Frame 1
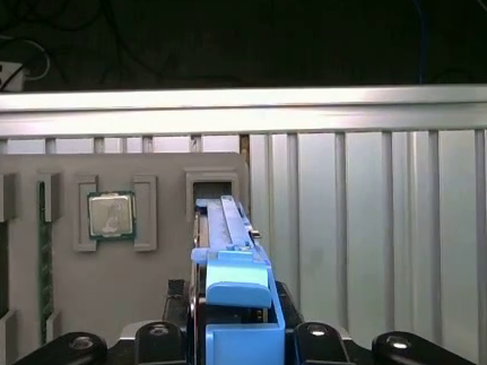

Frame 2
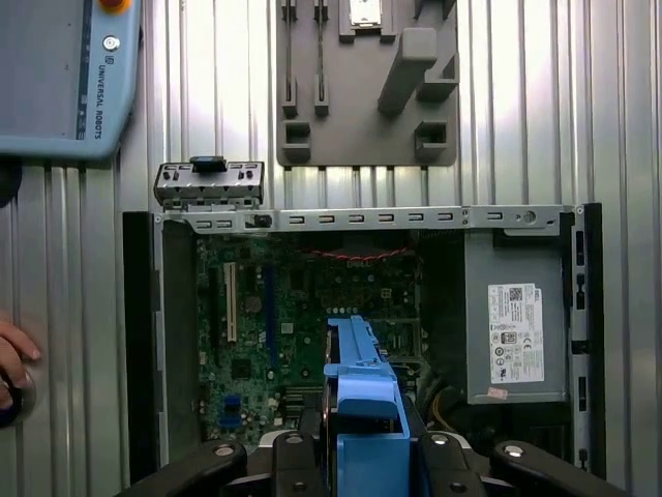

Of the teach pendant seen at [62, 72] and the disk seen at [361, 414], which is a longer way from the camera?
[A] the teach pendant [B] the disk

A

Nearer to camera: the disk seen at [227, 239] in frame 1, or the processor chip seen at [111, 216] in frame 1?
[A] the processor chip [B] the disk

B

